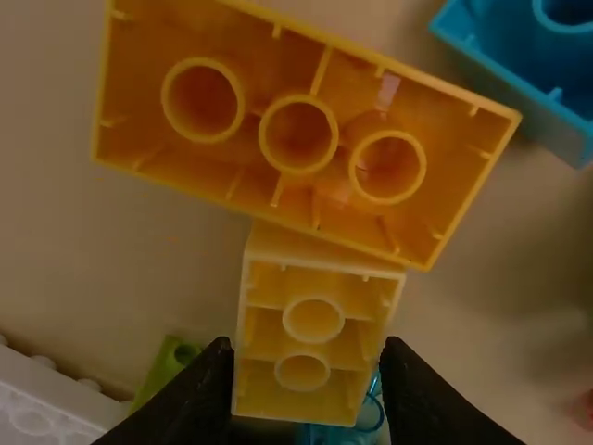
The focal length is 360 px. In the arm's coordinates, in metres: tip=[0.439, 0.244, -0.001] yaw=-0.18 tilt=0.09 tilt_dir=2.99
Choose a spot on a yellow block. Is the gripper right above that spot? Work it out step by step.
Yellow block: pixel (311, 344)
Going straight down, the gripper lands at: (306, 357)
Offset right in the picture ~ 0.003 m
Offset up in the picture ~ 0.013 m
Picture right, in the arm's axes = (cos(yaw), sin(yaw)) = (cos(-0.18), sin(-0.18)) = (0.984, -0.179)
Picture up, in the arm's axes = (-sin(yaw), cos(yaw)) = (0.179, 0.984)
Move = offset right * picture right + offset up * picture up = 0.003 * (0.984, -0.179) + 0.013 * (0.179, 0.984) = (0.005, 0.012) m
New position = tip + move = (0.439, 0.244) + (0.005, 0.012) = (0.444, 0.256) m
Distance to move = sqrt(0.005**2 + 0.012**2) = 0.013 m
Lined up (within 0.02 m)? 0.013 < 0.02, so yes
